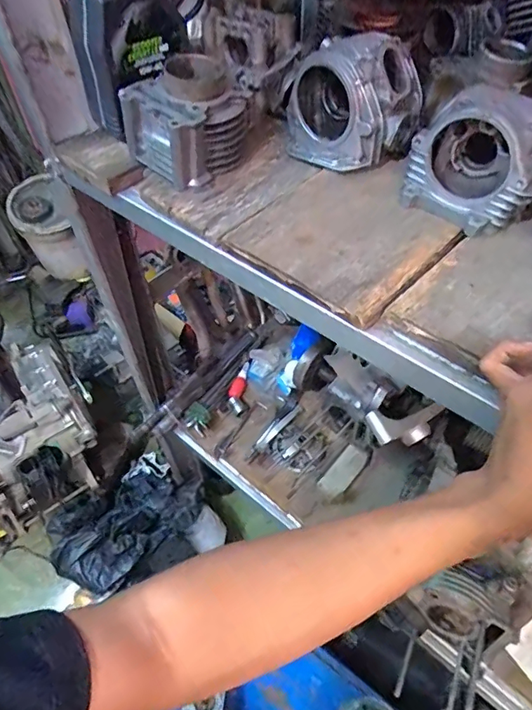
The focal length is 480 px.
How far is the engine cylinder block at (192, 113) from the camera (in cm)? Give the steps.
Edges: (183, 53), (183, 190)
Physical size ≈ 14.9 cm
Size in the image = 190 - 53 = 137 px
Depth = focal length · physical size / size in the image = 480 · 14.9 / 137 = 52.2 cm
